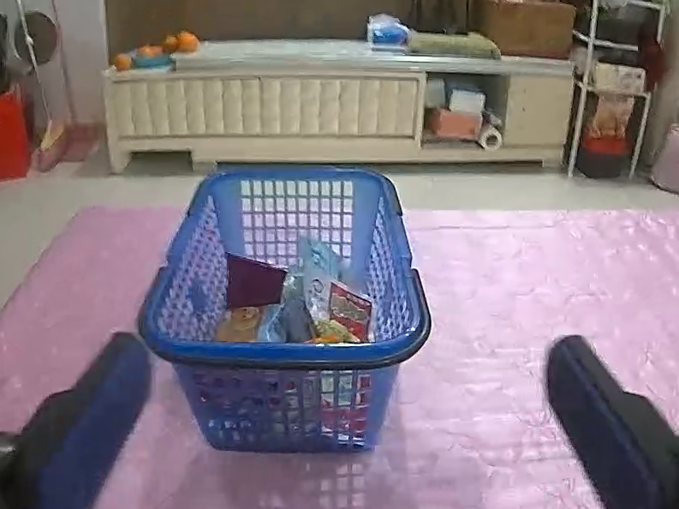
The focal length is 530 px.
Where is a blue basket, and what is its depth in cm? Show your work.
Pixel: (282, 398)
Endpoints: (142, 309), (427, 309)
Span in the image = 427 - 142 = 285 px
Physical span ~ 17.2 cm
Distance = focal length * physical span / span in the image = 530 * 17.2 / 285 = 32.0 cm
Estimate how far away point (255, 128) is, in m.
1.75
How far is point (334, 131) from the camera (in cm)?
177.7
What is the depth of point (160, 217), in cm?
65.7
